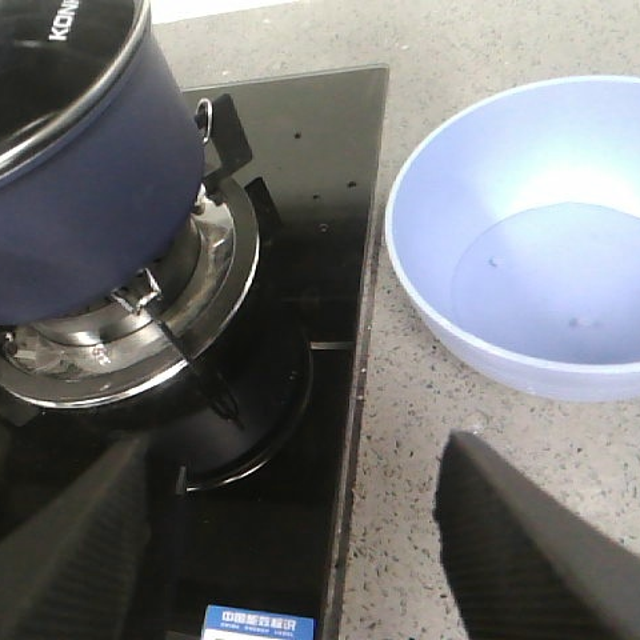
Q: Measure the sideways offset of the bowl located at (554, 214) from the jaws. A rough figure will do. Use a full sentence.
A: Lining my fingers up with the bowl takes a sideways move of 134 millimeters to the right.
Q: how far ahead along the gripper direction is the bowl
A rough figure will do. Use a full sentence.
A: In the gripper's forward direction, the gap from the tips to the bowl measures 229 millimeters.
